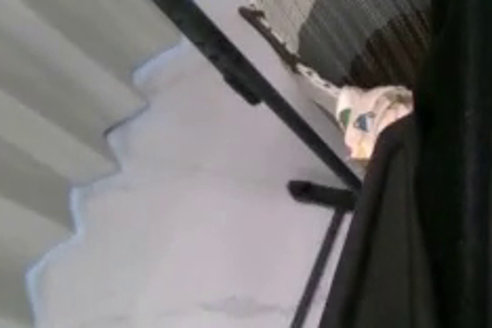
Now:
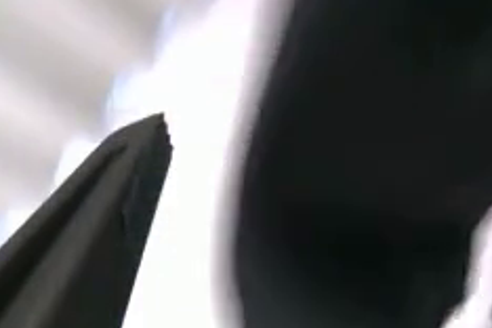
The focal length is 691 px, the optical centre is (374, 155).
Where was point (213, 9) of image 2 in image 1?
[119, 191]
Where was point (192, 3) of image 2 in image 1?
[97, 189]
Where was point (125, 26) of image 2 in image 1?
[33, 230]
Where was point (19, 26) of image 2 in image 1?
out of view
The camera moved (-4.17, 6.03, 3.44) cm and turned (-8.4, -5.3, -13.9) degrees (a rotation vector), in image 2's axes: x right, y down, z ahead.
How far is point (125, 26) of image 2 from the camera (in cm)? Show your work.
Same point in image 1: (33, 230)
Lens distortion: small
Corrected for the turn = (33, 230) rotated by (8.4, 5.3, 13.9) degrees = (112, 55)
Parallax in y = 55 - 26 = 29 px
Pixels from centre = 55 - 155 = -100 px
Depth = (focal length * move down - pixels from centre * move ahead) / parallax = (691 * 6.03 - (-100) * 3.44) / 29 = (4166.73 - (-344)) / 29 = 4510.73 / 29 = 155.5 cm
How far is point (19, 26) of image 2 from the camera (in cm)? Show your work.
Same point in image 1: out of view, so can't triangulate
Depth ~ 134.7 cm
